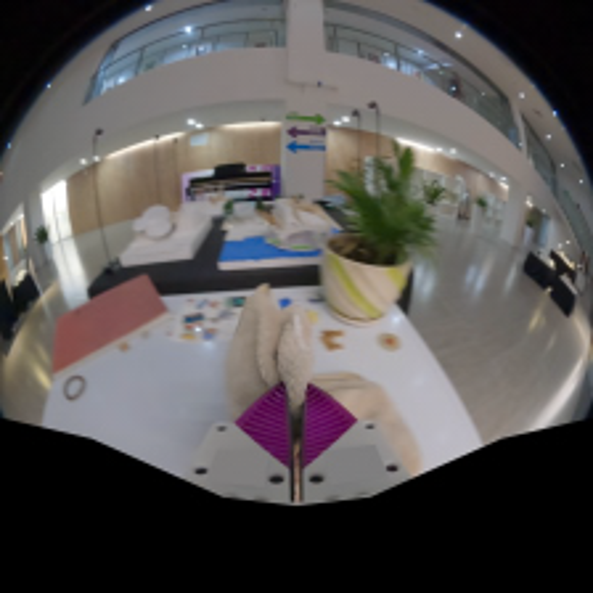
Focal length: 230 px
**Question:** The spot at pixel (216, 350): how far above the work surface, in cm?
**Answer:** 0.0 cm

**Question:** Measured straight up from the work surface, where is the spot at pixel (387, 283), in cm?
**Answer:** 11.7 cm

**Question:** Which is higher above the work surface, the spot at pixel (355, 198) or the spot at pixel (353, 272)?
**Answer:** The spot at pixel (355, 198)

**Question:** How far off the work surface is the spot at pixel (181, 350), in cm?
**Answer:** 0.0 cm

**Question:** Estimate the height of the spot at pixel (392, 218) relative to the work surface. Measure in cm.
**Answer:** 22.7 cm

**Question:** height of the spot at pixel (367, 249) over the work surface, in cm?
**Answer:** 14.7 cm

